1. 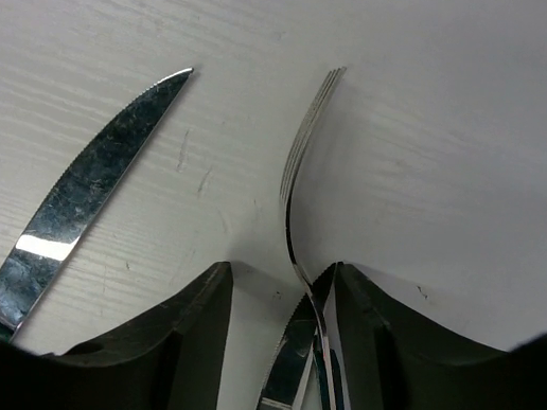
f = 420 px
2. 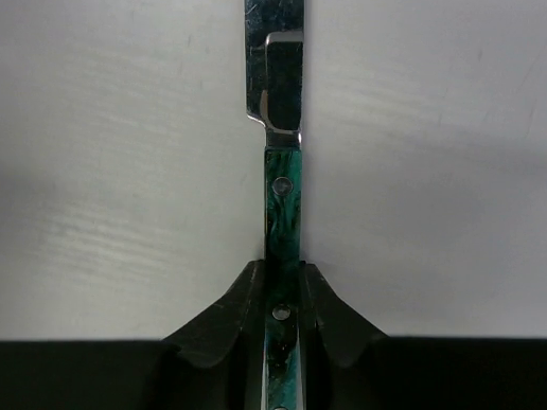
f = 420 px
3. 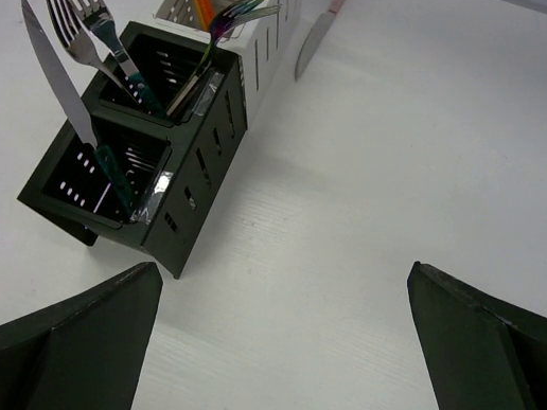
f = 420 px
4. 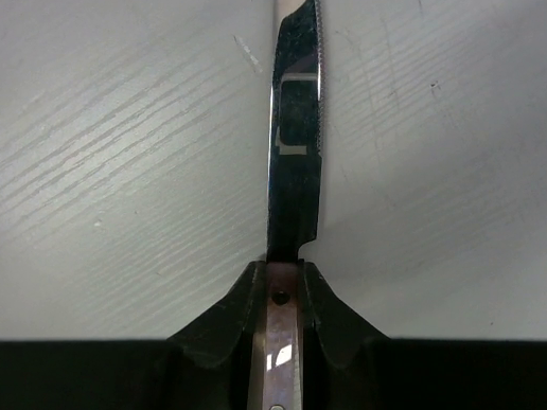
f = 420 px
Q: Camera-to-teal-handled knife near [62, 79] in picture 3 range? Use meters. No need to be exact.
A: About 0.32 m
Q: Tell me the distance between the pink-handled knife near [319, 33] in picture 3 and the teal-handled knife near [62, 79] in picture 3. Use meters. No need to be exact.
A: About 0.33 m
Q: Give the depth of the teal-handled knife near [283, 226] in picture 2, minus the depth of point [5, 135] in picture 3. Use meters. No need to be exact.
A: -0.35 m
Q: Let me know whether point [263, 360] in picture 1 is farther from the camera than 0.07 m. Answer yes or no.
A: Yes
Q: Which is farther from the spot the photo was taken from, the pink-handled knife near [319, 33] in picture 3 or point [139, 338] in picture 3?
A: The pink-handled knife near [319, 33] in picture 3
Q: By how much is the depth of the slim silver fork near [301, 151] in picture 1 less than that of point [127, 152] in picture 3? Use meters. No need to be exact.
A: 0.26 m
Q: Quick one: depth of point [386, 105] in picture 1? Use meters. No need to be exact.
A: About 0.14 m
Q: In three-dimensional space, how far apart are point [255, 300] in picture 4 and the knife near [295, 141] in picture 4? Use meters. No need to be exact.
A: About 0.06 m
